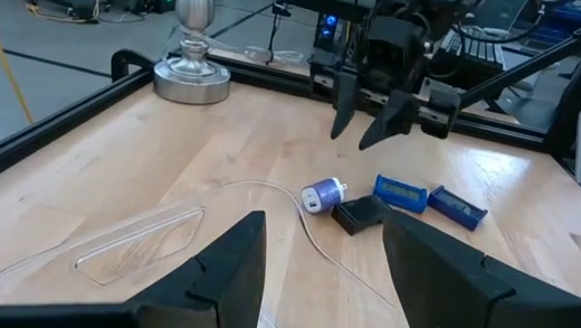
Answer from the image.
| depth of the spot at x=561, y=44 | 57.5 cm |
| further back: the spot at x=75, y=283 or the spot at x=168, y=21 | the spot at x=168, y=21 |
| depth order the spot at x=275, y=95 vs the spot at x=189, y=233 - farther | the spot at x=275, y=95 |
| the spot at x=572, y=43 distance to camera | 56.7 cm |
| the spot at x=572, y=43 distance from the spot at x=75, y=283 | 73.4 cm |
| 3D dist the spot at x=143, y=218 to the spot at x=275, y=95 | 37.9 cm |
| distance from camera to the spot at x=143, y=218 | 34.2 cm |
